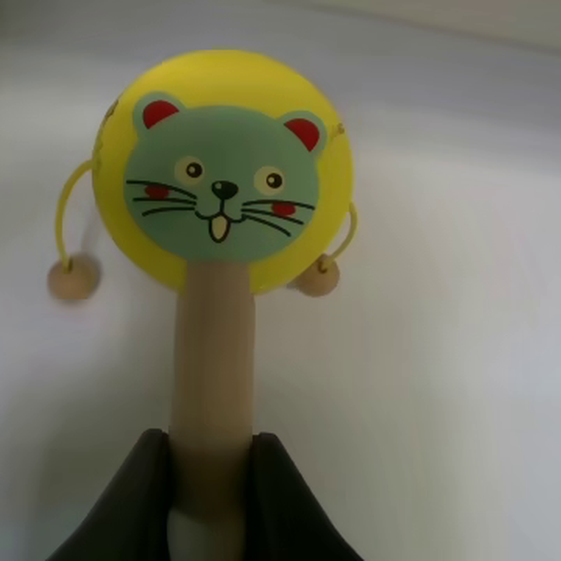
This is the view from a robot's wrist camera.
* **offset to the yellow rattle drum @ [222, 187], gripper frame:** right by 0 centimetres; up by 4 centimetres; forward by 2 centimetres
